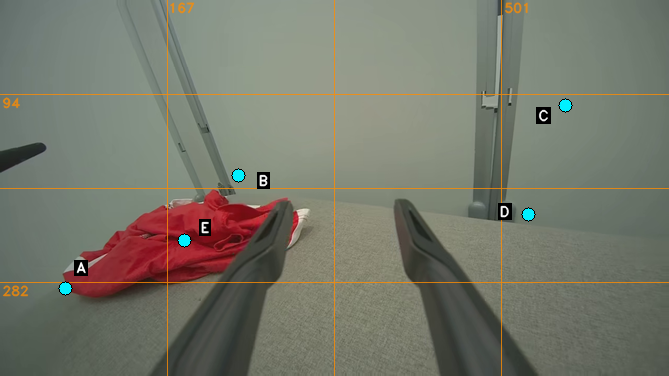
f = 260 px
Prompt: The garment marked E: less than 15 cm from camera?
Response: nope

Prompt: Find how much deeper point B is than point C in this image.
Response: about 52.9 cm

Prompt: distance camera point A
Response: about 37.2 cm

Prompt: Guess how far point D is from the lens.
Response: about 56.0 cm

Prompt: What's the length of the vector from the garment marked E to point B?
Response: about 64.6 cm

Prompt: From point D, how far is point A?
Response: about 86.8 cm

